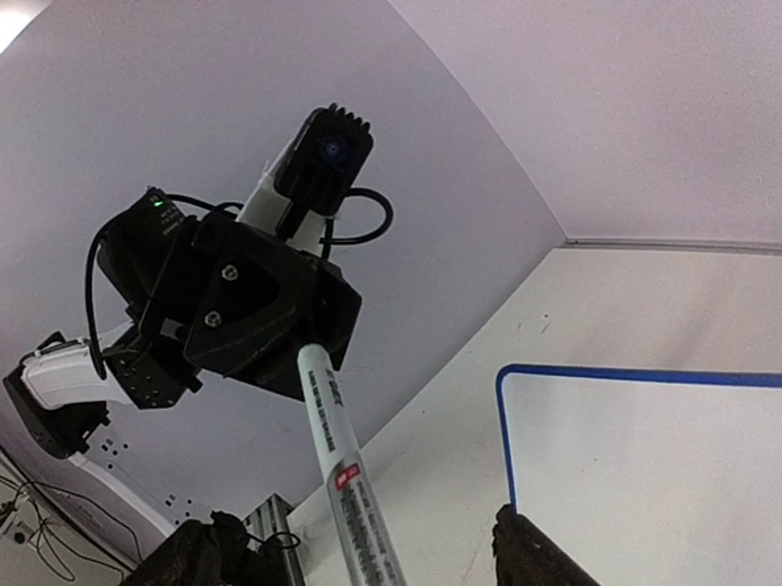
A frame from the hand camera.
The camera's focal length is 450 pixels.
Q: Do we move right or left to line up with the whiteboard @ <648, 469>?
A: Right
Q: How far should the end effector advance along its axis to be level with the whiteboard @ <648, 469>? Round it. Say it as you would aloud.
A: Nine centimetres
